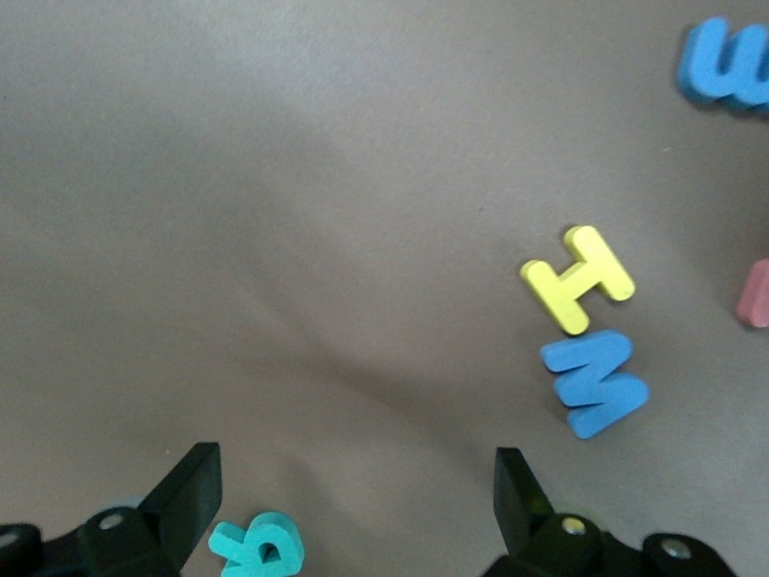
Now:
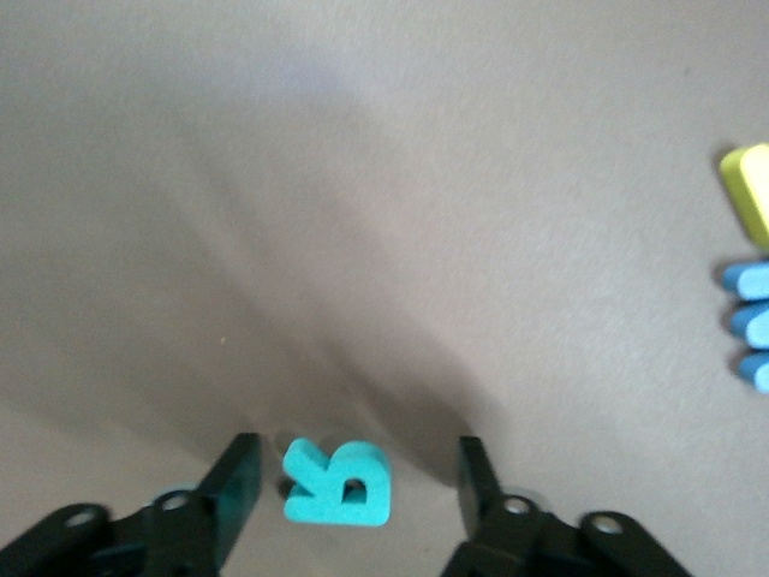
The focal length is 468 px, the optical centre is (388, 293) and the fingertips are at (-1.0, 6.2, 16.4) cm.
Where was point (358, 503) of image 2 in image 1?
[276, 561]
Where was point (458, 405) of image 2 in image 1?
[352, 474]
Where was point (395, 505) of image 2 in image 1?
[307, 556]
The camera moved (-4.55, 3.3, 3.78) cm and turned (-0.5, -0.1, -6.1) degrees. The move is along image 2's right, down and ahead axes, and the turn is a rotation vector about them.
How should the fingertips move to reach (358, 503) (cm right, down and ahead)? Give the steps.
Same point in image 1: (276, 561)
Lens distortion: small
With the camera's turn undone = (276, 561) rotated by (0.5, 0.1, 6.1) degrees = (250, 542)
Parallax in x = 250 - 358 = -108 px
Pixels from centre = 250 - 388 = -138 px
Depth = (focal length * move right - pixels from centre * move ahead) / parallax = (468 * (-4.55) - (-138) * 3.78) / (-108) = (-2129.4 - (-521.64)) / (-108) = -1607.76 / (-108) = 14.9 cm
Right of the camera = (x - centre x) * depth / focal length = (358 - 388) * 14.9 / 468 = -1.0 cm
Down from the camera = (y - centre y) * depth / focal length = (503 - 293) * 14.9 / 468 = 6.7 cm
From the fingertips = (right, down, depth) - fingertips = (-1.0, 6.7, 14.9) - (-1.0, 6.2, 16.4) = (0.0, 0.5, -1.5) cm
If I closed now, would that point be between the fingertips? yes
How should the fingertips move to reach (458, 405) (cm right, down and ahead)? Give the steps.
Same point in image 1: (352, 474)
Lens distortion: small
With the camera's turn undone = (352, 474) rotated by (0.5, 0.1, 6.1) degrees = (334, 465)
Parallax in x = 334 - 458 = -124 px
Pixels from centre = 334 - 388 = -54 px
Depth = (focal length * move right - pixels from centre * move ahead) / parallax = (468 * (-4.55) - (-54) * 3.78) / (-124) = (-2129.4 - (-204.12)) / (-124) = -1925.28 / (-124) = 15.5 cm
Right of the camera = (x - centre x) * depth / focal length = (458 - 388) * 15.5 / 468 = 2.3 cm
Down from the camera = (y - centre y) * depth / focal length = (405 - 293) * 15.5 / 468 = 3.7 cm
From the fingertips = (right, down, depth) - fingertips = (2.3, 3.7, 15.5) - (-1.0, 6.2, 16.4) = (3.3, -2.5, -0.9) cm
If I closed now, would that point be between the fingertips? no
